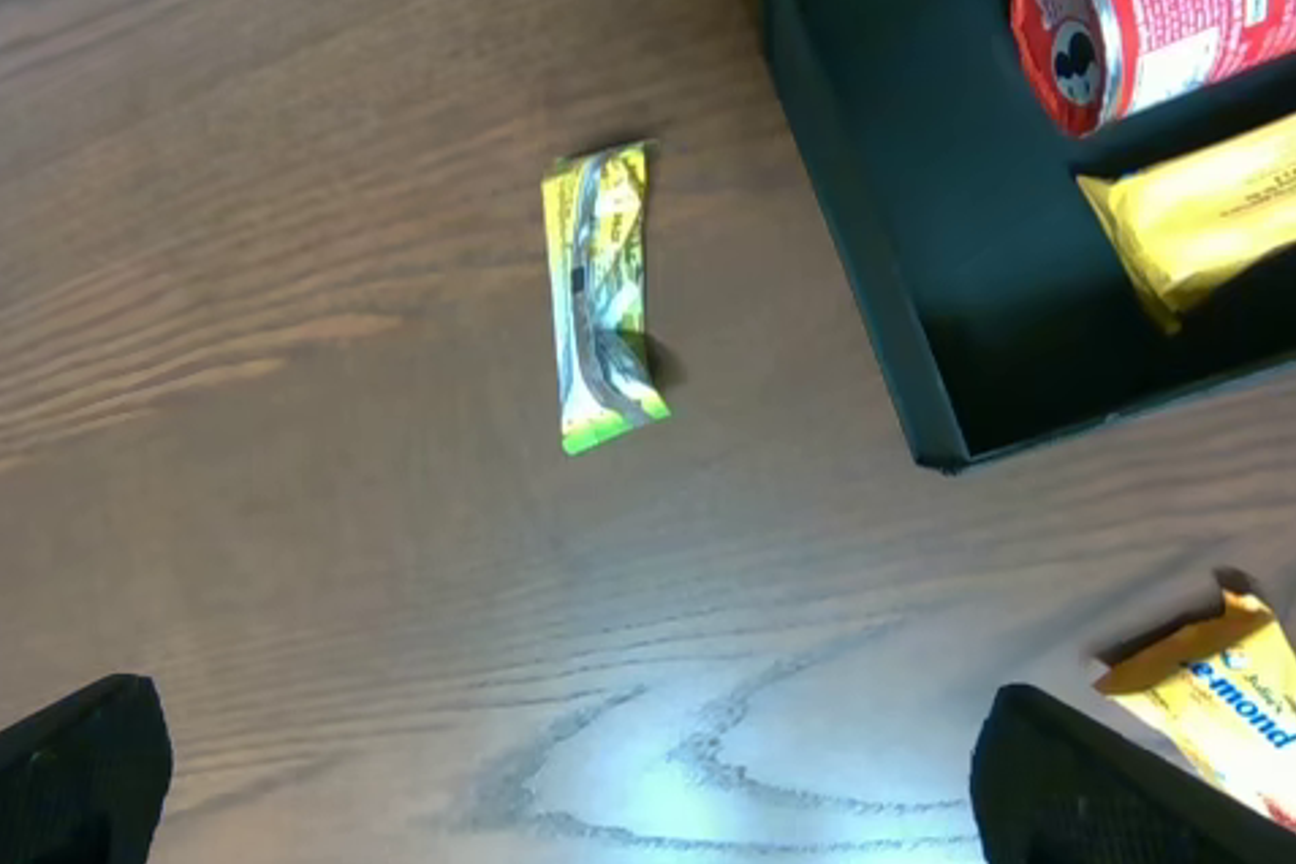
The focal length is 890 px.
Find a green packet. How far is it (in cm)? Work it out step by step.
Pixel: (601, 297)
Opposite edges: (593, 153), (614, 438)
Size in pixels = √((614 - 593)² + (438 - 153)²) = 286 px
Physical size ≈ 11.5 cm
Distance = focal length × physical size / size in pixels = 890 × 11.5 / 286 = 35.8 cm
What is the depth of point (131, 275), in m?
0.436
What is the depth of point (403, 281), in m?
0.400
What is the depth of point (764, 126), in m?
0.364
